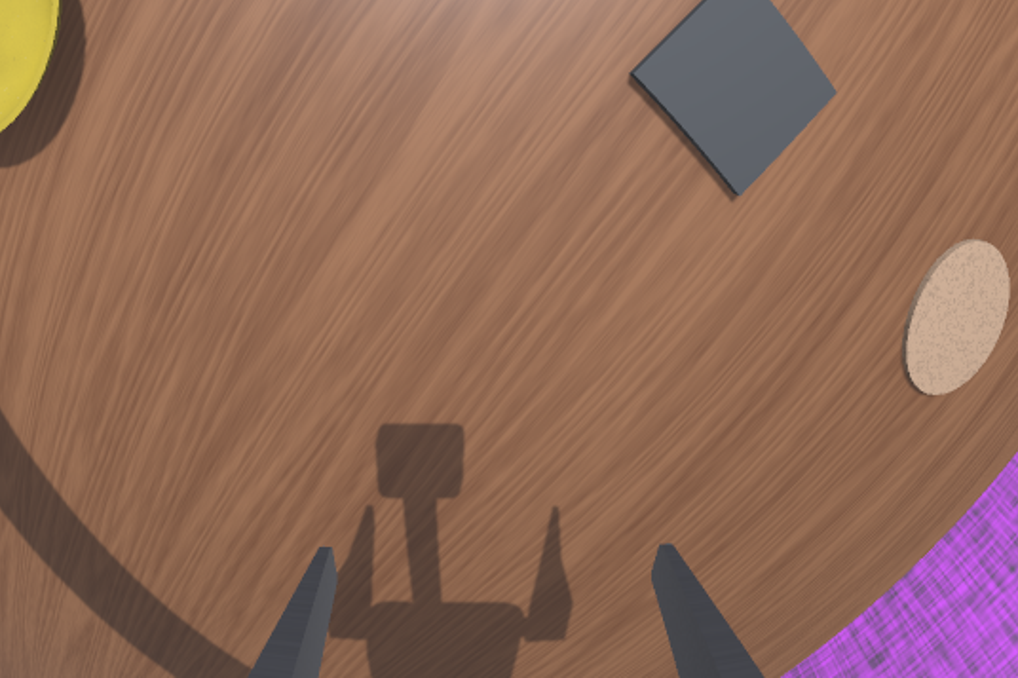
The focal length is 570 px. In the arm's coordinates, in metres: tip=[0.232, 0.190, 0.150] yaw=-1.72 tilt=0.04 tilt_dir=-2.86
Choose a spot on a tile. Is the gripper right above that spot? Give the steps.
Tile: pixel (735, 84)
Where the gripper would land: (479, 361)
Error right in the picture: about 0.094 m
Error up in the picture: about 0.116 m
Picture right, in the arm's axes = (cos(yaw), sin(yaw)) = (cos(-1.72), sin(-1.72)) = (-0.149, -0.989)
Picture up, in the arm's axes = (-sin(yaw), cos(yaw)) = (0.989, -0.149)
Move = error right * picture right + error up * picture up = 0.094 * (-0.149, -0.989) + 0.116 * (0.989, -0.149) = (0.101, -0.110) m
Target = tip + move = (0.232, 0.190) + (0.101, -0.110) = (0.333, 0.080) m
Length of the move = sqrt(0.101^2 + (-0.110)^2) = 0.149 m
Lined up (within 0.02 m)? 0.149 >= 0.02, so no
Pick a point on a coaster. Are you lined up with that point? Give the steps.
Coaster: pixel (956, 318)
Where the gripper would land: (479, 361)
Error right in the picture: about 0.255 m
Error up in the picture: about 0.023 m
Picture right, in the arm's axes = (cos(yaw), sin(yaw)) = (cos(-1.72), sin(-1.72)) = (-0.149, -0.989)
Picture up, in the arm's axes = (-sin(yaw), cos(yaw)) = (0.989, -0.149)
Move = error right * picture right + error up * picture up = 0.255 * (-0.149, -0.989) + 0.023 * (0.989, -0.149) = (-0.015, -0.256) m
Target = tip + move = (0.232, 0.190) + (-0.015, -0.256) = (0.217, -0.066) m
Length of the move = sqrt((-0.015)^2 + (-0.256)^2) = 0.256 m
Lined up (within 0.02 m)? 0.256 >= 0.02, so no
